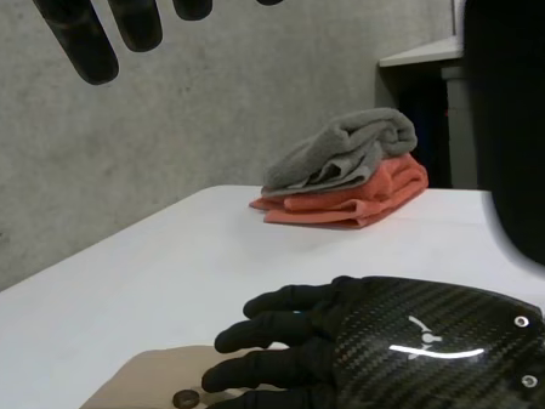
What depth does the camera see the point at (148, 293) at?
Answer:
approximately 58.9 cm
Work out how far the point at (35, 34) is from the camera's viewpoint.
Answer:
approximately 70.6 cm
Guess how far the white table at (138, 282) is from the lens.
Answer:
approximately 62.6 cm
